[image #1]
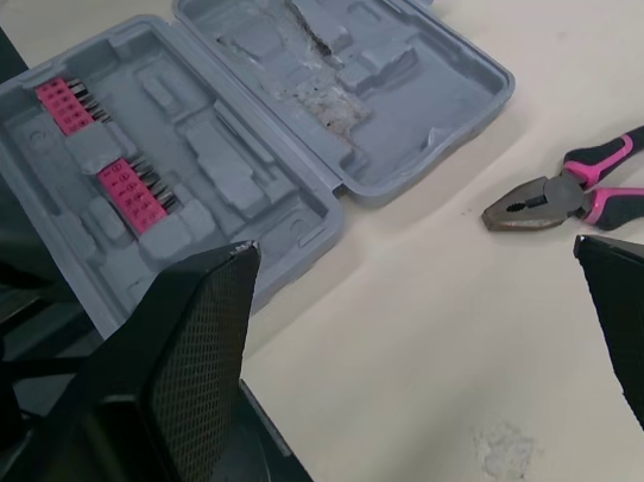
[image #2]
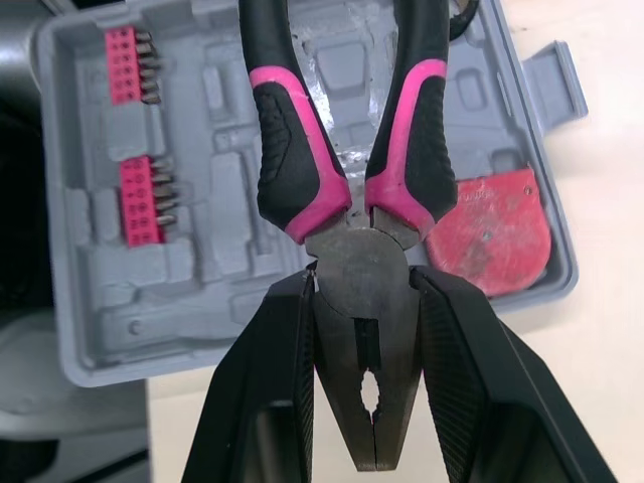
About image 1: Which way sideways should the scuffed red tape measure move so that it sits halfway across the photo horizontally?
right
